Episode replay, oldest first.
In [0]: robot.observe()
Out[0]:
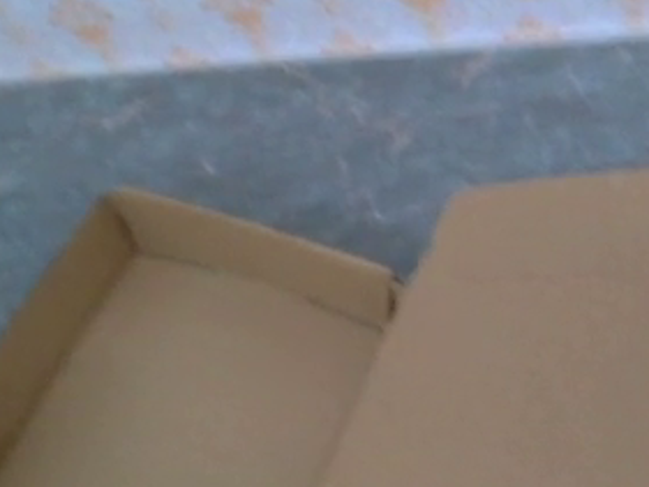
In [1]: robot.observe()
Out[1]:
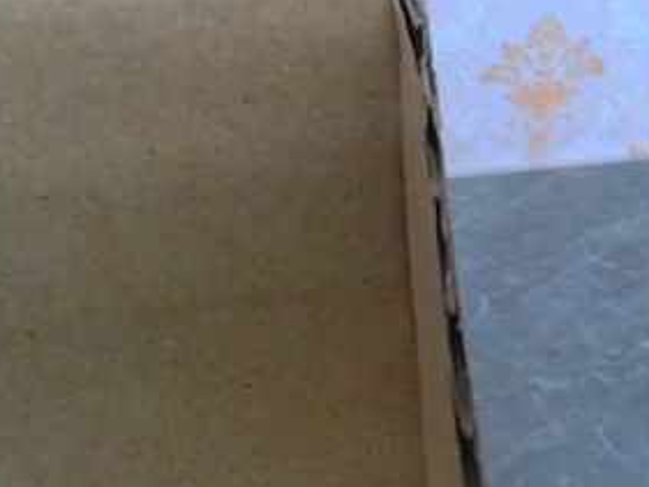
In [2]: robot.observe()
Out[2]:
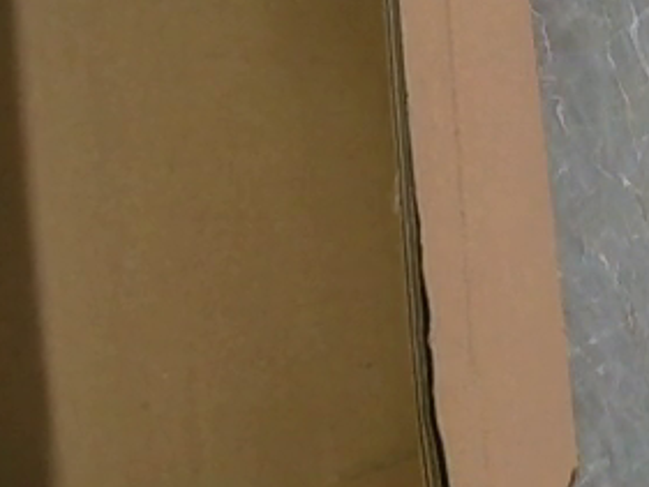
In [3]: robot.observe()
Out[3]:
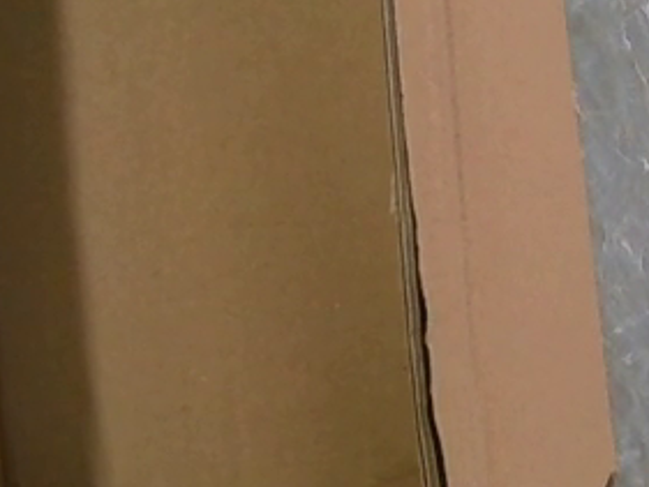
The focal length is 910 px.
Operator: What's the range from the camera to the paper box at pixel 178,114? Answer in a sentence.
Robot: The image puts the paper box at pixel 178,114 at a depth of 27.1 cm.
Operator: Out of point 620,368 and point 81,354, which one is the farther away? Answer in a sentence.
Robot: As for point 620,368 and point 81,354, the farther away is point 620,368.
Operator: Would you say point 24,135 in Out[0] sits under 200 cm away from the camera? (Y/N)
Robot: Y
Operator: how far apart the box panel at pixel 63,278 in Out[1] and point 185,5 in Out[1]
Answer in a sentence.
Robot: The segment joining the box panel at pixel 63,278 in Out[1] and point 185,5 in Out[1] has a length of 2.8 cm.
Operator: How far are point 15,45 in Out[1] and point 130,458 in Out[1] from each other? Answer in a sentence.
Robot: The distance separating point 15,45 in Out[1] and point 130,458 in Out[1] is roughly 4.2 cm.
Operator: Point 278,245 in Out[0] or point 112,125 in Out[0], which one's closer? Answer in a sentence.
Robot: When point 112,125 in Out[0] and point 278,245 in Out[0] are compared by distance to the camera, the closer is point 278,245 in Out[0].
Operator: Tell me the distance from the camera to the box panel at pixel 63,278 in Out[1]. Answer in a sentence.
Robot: Relative to the camera, the box panel at pixel 63,278 in Out[1] sits at a depth of 8.8 cm.
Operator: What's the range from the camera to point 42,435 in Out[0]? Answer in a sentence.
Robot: The camera is separated from point 42,435 in Out[0] by 48.6 cm.
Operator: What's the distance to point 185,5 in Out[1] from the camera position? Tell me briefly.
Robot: Point 185,5 in Out[1] sits 7.7 cm from the camera.
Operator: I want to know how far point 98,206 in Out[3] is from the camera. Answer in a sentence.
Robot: The distance between the lens and point 98,206 in Out[3] is 26.1 cm.
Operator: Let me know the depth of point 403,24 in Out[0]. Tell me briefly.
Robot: Point 403,24 in Out[0] is at a depth of 64.4 cm.
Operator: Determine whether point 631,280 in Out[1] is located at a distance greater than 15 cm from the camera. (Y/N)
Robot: Y
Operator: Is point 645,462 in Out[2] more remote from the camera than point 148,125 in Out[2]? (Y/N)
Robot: Y
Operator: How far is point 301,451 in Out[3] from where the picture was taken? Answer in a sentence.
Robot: The z-distance from the camera to point 301,451 in Out[3] is 26.8 cm.
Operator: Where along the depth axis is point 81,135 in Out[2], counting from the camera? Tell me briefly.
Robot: The depth at point 81,135 in Out[2] is 26.4 cm.
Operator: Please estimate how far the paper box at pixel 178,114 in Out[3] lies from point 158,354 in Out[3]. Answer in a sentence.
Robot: The direct distance between the paper box at pixel 178,114 in Out[3] and point 158,354 in Out[3] works out to 6.9 cm.
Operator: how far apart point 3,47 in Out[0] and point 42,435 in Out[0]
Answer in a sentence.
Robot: The straight-line distance between point 3,47 in Out[0] and point 42,435 in Out[0] is 42.6 cm.
